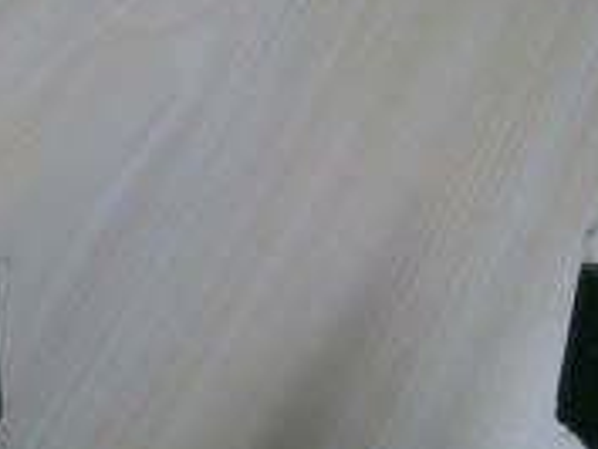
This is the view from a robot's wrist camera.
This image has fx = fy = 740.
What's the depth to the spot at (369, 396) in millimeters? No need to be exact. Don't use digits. One hundred sixty-one millimetres
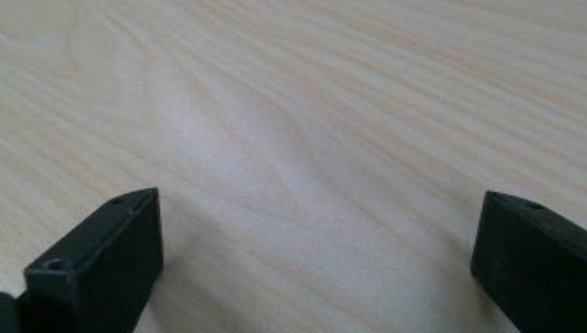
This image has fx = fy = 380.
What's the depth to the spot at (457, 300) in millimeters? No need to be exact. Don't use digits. Ninety-nine millimetres
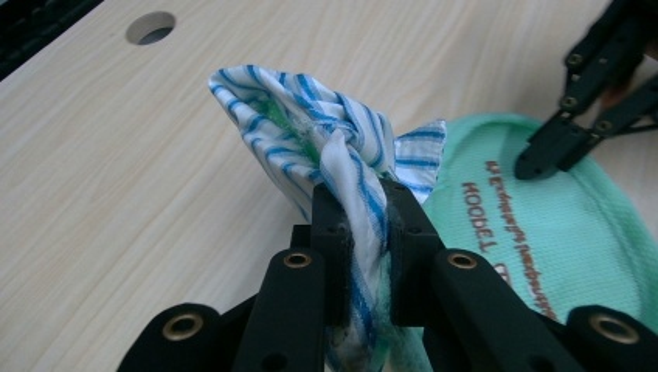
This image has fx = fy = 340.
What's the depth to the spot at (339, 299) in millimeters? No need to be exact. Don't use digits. Eighty millimetres
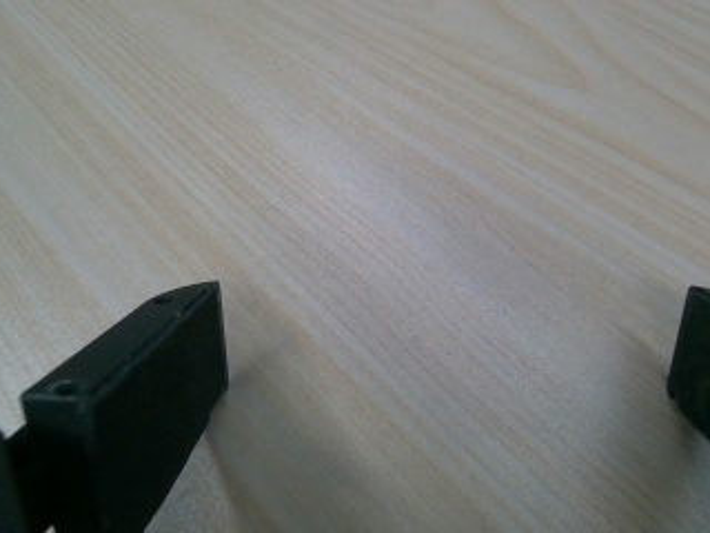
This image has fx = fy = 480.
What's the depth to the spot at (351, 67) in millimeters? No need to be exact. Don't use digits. One hundred forty-one millimetres
